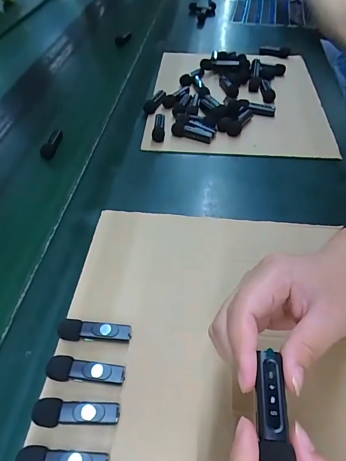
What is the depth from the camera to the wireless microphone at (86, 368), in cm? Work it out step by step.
Opposite edges: (46, 367), (125, 372)
Physical size across the line of sight ≈ 6.7 cm
Size in pixels = √((125 − 46)² + (372 − 367)²) = 79 px
Focal length ≈ 320 px
Distance from the camera = focal length × physical size / size in pixels = 320 × 6.7 / 79 = 27.1 cm
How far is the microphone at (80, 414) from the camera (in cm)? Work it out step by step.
Opposite edges: (31, 412), (119, 412)
Physical size across the line of sight ≈ 6.9 cm
Size in pixels = 119 − 31 = 88 px
Distance from the camera = focal length × physical size / size in pixels = 320 × 6.9 / 88 = 25.1 cm
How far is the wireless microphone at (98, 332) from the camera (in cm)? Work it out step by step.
Opposite edges: (57, 329), (131, 332)
Physical size across the line of sight ≈ 6.8 cm
Size in pixels = √((131 − 57)² + (332 − 329)²) = 74 px
Distance from the camera = focal length × physical size / size in pixels = 320 × 6.8 / 74 = 29.4 cm
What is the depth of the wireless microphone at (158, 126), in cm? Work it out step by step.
Opposite edges: (158, 113), (158, 142)
Physical size across the line of sight ≈ 4.6 cm
Size in pixels = 142 − 113 = 29 px
Distance from the camera = focal length × physical size / size in pixels = 320 × 4.6 / 29 = 50.8 cm
